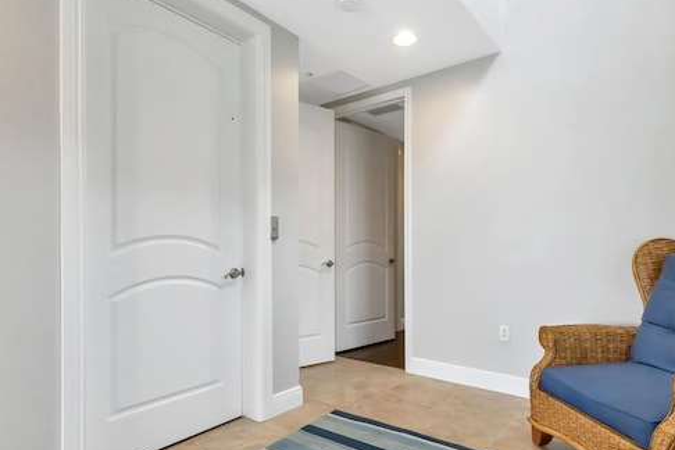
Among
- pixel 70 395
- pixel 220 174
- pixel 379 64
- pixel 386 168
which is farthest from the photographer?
pixel 386 168

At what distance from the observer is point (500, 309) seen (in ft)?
8.97

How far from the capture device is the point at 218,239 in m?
2.29

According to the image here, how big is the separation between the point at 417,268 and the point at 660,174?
1.62m

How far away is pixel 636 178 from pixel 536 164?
0.54 meters

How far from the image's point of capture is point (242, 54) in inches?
95.1

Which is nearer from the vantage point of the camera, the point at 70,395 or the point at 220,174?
the point at 70,395

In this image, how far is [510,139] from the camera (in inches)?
107

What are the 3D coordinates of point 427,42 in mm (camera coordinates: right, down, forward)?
(572, -1159, 2601)

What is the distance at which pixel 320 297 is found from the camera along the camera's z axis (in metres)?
3.51

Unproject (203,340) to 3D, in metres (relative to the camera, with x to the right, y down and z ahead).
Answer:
(-0.70, 0.61, 2.22)

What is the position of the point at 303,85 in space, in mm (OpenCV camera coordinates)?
(-276, -1159, 3448)

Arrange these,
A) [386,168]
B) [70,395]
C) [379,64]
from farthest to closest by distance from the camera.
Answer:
[386,168] > [379,64] > [70,395]

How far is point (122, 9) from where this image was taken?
6.26 ft

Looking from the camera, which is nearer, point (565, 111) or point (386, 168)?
point (565, 111)

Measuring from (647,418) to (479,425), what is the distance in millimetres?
998

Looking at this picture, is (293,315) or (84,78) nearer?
(84,78)

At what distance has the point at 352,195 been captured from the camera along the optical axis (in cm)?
388

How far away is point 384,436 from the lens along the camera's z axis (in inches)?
82.9

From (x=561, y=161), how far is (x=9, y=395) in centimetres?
287

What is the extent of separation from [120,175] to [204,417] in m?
1.30

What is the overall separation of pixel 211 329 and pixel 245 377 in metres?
0.37

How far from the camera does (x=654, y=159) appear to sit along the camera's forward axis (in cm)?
218
